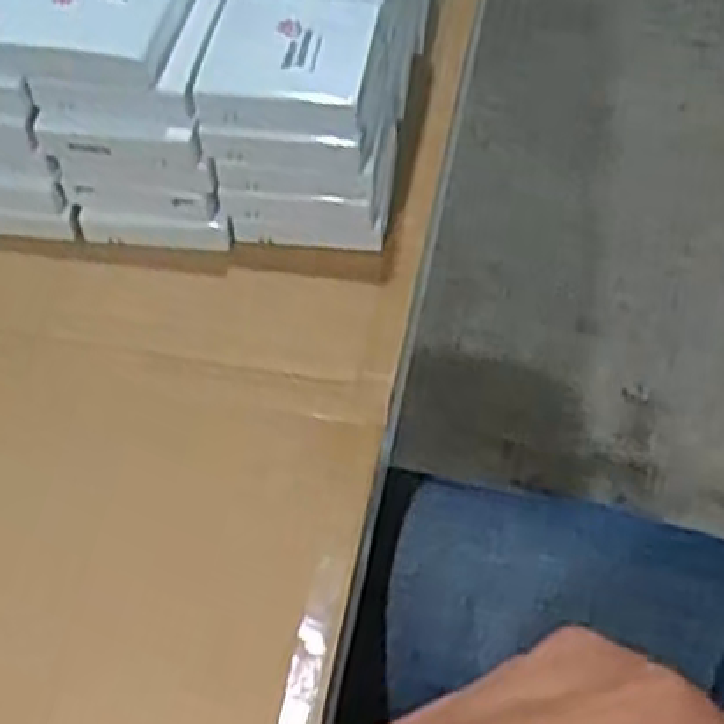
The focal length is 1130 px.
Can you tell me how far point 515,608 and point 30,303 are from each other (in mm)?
310

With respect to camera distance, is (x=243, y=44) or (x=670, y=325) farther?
(x=670, y=325)

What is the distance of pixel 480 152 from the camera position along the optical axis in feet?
5.086

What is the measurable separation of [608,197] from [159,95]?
1.148 meters

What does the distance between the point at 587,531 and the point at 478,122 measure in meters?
1.072

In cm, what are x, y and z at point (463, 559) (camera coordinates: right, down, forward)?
(5.0, 9.8, 56.5)

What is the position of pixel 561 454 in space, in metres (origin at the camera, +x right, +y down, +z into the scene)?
(0.247, 0.114, 1.406)

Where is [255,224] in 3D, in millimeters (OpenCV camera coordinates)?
(-59, -77, 625)

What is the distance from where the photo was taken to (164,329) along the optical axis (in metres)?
0.612

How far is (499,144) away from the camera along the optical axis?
156.3 cm

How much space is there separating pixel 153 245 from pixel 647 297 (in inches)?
40.25

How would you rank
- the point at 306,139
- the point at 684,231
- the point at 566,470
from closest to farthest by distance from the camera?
the point at 306,139
the point at 566,470
the point at 684,231

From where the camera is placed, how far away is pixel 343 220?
0.615m

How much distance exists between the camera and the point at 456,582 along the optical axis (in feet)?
1.836

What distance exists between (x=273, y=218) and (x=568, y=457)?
2.840ft

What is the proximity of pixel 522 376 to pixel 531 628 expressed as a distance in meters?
0.957

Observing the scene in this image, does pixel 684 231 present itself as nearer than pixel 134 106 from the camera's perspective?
No

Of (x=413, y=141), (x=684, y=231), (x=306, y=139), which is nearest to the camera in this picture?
(x=306, y=139)

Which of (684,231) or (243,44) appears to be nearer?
(243,44)

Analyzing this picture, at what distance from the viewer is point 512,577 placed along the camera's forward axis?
539 millimetres

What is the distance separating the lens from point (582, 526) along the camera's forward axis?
56.4 cm

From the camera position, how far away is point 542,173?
5.280ft

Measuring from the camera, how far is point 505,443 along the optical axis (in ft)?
4.599
